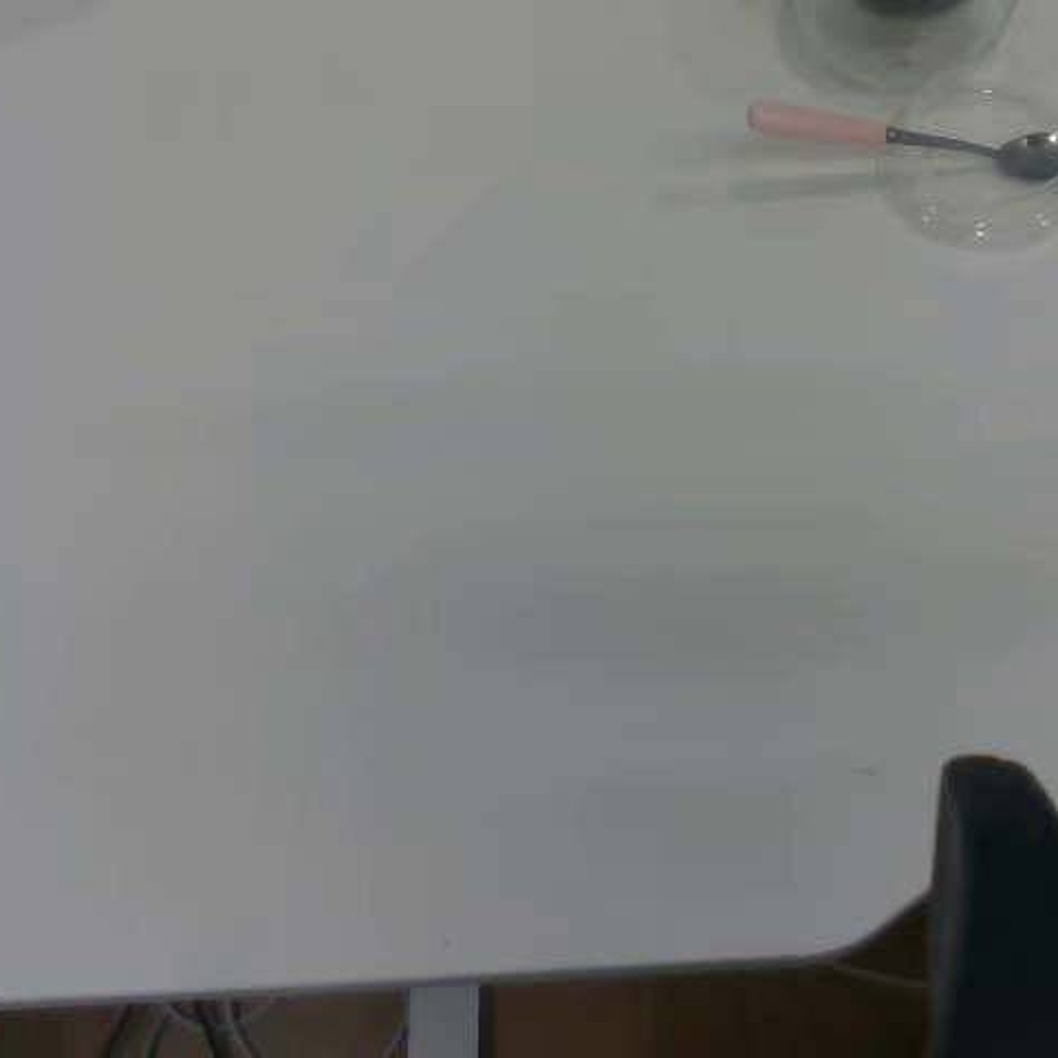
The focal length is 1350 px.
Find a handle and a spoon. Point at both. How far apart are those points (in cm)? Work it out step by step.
Handle: pixel (799, 122), depth ≈ 59.2 cm
Spoon: pixel (1034, 155), depth ≈ 58.8 cm
Gap across the image ≈ 10.3 cm
Depth gap = 59.2 − 58.8 = 0.4 cm
Distance = √(gap across the image² + depth gap²) = √(10.3² + 0.4²) = 10.3 cm
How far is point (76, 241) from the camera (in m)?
0.58
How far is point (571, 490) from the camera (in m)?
0.53
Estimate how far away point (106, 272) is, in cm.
57.7
